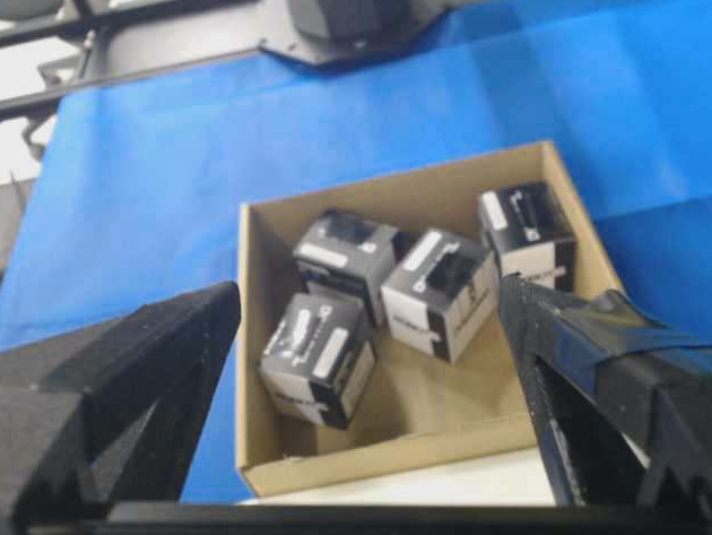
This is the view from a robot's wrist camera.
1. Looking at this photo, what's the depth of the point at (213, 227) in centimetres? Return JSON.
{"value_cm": 60.4}
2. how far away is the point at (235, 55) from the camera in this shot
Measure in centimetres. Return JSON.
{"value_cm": 78.6}
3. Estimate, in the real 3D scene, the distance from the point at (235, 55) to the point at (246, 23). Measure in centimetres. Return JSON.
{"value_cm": 8.3}
